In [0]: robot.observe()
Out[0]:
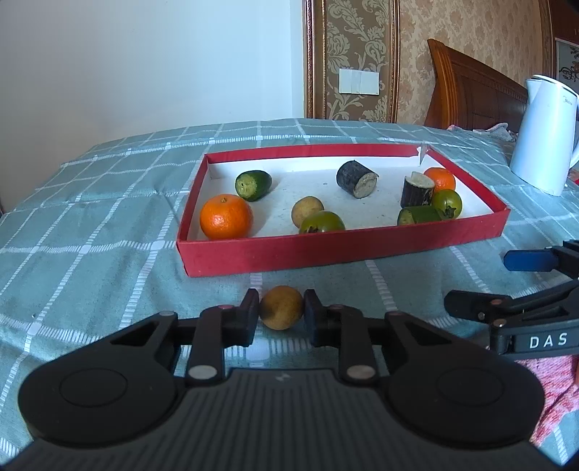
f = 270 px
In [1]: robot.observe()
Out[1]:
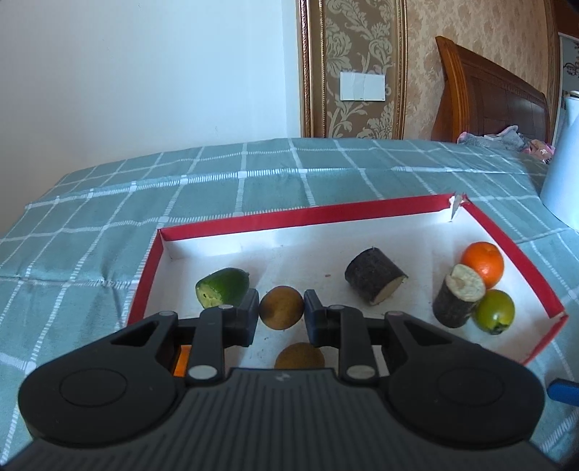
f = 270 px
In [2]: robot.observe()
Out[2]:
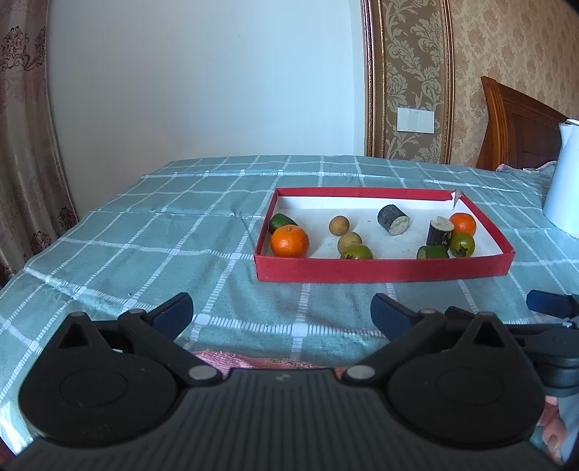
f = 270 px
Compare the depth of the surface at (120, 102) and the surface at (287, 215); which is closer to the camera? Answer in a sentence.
It's the surface at (287, 215).
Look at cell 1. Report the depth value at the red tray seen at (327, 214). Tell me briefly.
24.4 centimetres or so.
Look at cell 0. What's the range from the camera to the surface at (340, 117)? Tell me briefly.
87.3 centimetres.
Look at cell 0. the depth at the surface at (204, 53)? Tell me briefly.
Roughly 68.8 centimetres.
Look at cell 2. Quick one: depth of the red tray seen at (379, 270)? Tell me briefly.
Looks like 25.5 centimetres.
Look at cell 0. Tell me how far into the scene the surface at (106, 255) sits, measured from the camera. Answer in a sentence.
I'd say 21.0 centimetres.
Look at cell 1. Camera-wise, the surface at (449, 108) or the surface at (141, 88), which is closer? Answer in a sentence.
The closer one is the surface at (141, 88).
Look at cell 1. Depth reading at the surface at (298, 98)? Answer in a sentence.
That's 68.8 centimetres.
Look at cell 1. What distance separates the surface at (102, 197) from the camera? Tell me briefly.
Estimated at 36.7 centimetres.
